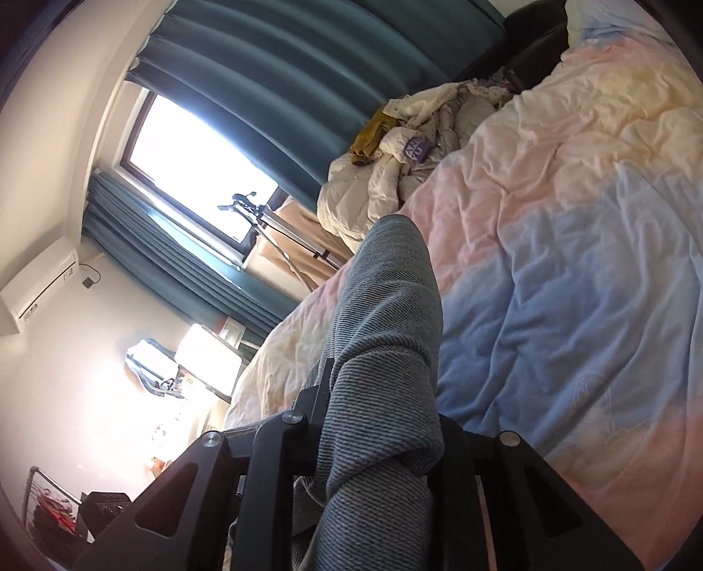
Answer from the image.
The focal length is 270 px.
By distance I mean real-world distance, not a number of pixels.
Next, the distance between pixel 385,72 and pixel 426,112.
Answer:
About 55.3 centimeters
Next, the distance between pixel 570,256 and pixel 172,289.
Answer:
About 216.4 centimeters
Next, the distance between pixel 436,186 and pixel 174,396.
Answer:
About 173.0 centimeters
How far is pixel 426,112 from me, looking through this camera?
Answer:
About 77.5 centimeters
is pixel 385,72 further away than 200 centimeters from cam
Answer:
No
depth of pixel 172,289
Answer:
About 166.7 centimeters
